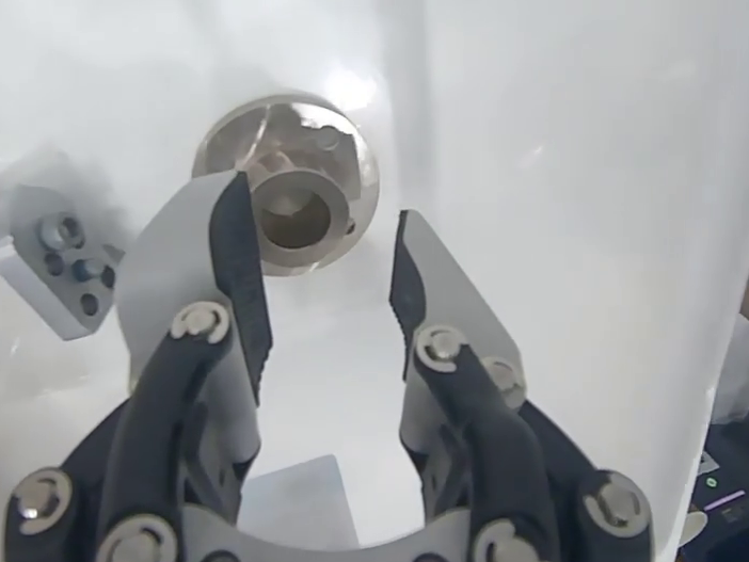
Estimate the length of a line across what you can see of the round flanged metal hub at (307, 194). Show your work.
True size ≈ 5.1 cm
Edges: (241, 106), (349, 250)
Size in the image = √((349 − 241)² + (250 − 106)²) = 180 px
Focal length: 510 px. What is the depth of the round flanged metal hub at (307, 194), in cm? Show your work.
Depth = focal length × true size ÷ size in the image = 510 × 5.1 ÷ 180 = 14.4 cm
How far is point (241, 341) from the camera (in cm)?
10.2
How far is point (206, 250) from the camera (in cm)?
10.7
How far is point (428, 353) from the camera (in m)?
0.089
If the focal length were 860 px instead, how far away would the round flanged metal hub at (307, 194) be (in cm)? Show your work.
Depth = focal length × true size ÷ size in the image = 860 × 5.1 ÷ 180 = 24.4 cm
